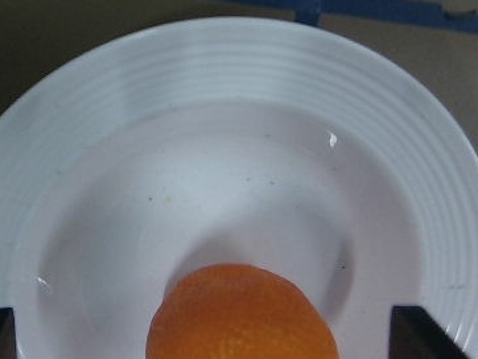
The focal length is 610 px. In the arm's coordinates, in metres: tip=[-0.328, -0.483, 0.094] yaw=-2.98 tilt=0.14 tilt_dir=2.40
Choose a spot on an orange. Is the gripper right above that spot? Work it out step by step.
Orange: at (240, 347)
Where the gripper would land: (161, 197)
Error right in the image ≈ 0.021 m
Error up in the image ≈ -0.036 m
Image right, in the arm's axes = (cos(yaw), sin(yaw)) = (cos(-2.98), sin(-2.98)) = (-0.987, -0.161)
Image up, in the arm's axes = (-sin(yaw), cos(yaw)) = (0.161, -0.987)
Move = error right × image right + error up × image up = 0.021 × (-0.987, -0.161) + (-0.036) × (0.161, -0.987) = (-0.027, 0.032) m
New position = tip + move = (-0.328, -0.483) + (-0.027, 0.032) = (-0.355, -0.451) m
Distance to move = √((-0.027)² + 0.032²) = 0.042 m
Lined up (within 0.02 m)? 0.042 ≥ 0.02, so no
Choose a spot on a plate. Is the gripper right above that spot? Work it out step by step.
Plate: at (193, 143)
Where the gripper would land: (161, 197)
Error right in the image ≈ 0.011 m
Error up in the image ≈ 0.025 m
Image right, in the arm's axes = (cos(yaw), sin(yaw)) = (cos(-2.98), sin(-2.98)) = (-0.987, -0.161)
Image up, in the arm's axes = (-sin(yaw), cos(yaw)) = (0.161, -0.987)
Move = error right × image right + error up × image up = 0.011 × (-0.987, -0.161) + 0.025 × (0.161, -0.987) = (-0.007, -0.026) m
New position = tip + move = (-0.328, -0.483) + (-0.007, -0.026) = (-0.335, -0.509) m
Distance to move = √((-0.007)² + (-0.026)²) = 0.027 m
Lined up (within 0.02 m)? 0.027 ≥ 0.02, so no
